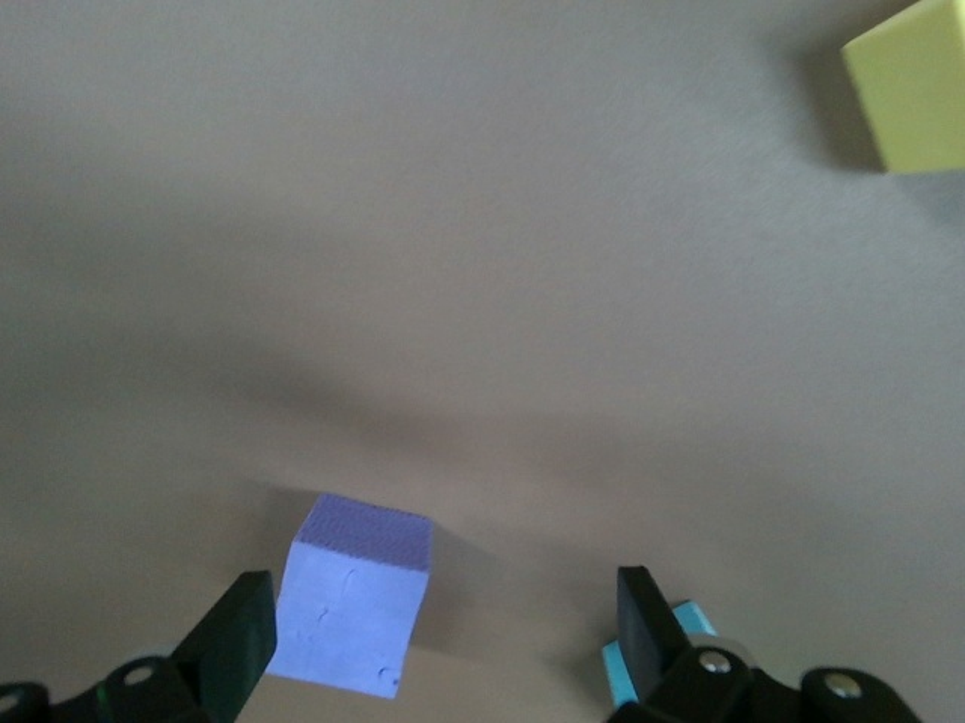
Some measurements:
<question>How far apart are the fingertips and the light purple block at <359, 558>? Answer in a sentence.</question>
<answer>The gap from the gripper tips to the light purple block at <359, 558> is around 8.4 cm.</answer>
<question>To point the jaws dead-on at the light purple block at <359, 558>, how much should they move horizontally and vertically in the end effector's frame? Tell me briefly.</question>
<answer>Go 4.0 cm left and 2.7 cm down.</answer>
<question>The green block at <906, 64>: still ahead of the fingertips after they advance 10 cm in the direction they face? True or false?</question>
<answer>false</answer>
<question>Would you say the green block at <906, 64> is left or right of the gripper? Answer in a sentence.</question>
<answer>In the photo, the green block at <906, 64> is found to the right of the gripper.</answer>
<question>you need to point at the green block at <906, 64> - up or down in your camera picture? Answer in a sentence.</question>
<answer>In the wrist camera frame, the gripper points at the green block at <906, 64> by going up.</answer>
